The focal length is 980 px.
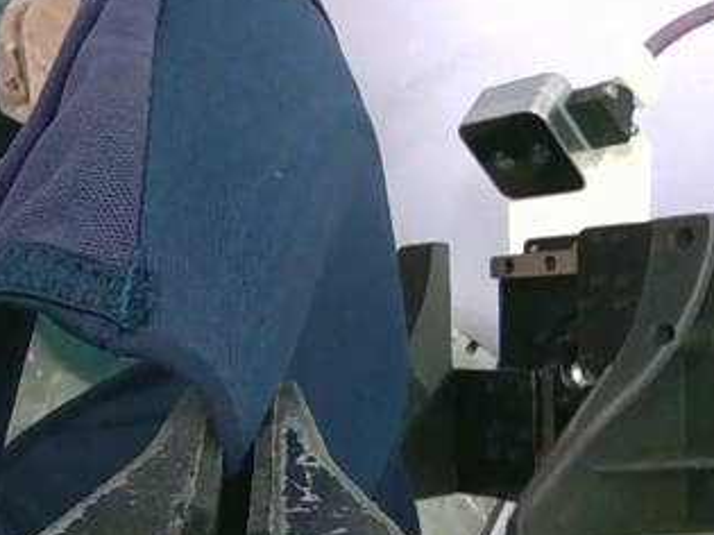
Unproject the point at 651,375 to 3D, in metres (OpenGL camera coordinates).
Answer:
(0.086, -0.032, -0.293)

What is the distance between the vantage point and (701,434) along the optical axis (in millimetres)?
303

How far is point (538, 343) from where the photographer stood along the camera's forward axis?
381 millimetres

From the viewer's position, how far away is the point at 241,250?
12.4cm

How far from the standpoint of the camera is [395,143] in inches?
32.72

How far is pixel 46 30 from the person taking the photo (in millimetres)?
730

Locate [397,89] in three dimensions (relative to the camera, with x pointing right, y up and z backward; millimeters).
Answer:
(32, 145, -807)

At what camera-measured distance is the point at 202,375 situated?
0.113 meters

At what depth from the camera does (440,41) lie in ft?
2.526

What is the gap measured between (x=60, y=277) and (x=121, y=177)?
16 millimetres

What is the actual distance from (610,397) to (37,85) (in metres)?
0.530

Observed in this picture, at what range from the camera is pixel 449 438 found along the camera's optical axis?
0.387m

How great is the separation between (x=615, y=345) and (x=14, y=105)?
496 millimetres

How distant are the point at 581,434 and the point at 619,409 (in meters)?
0.014

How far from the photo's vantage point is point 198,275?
11.8 centimetres

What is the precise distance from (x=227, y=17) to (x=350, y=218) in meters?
0.036

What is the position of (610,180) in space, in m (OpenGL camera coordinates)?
(0.094, 0.032, -0.372)
